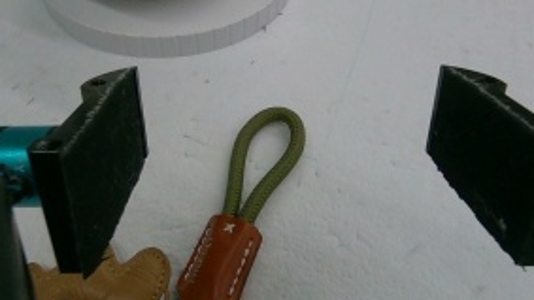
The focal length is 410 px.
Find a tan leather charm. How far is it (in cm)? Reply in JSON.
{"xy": [214, 276], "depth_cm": 14.2}
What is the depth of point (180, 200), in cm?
17.7
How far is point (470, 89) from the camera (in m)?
0.092
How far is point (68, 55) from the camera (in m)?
0.231
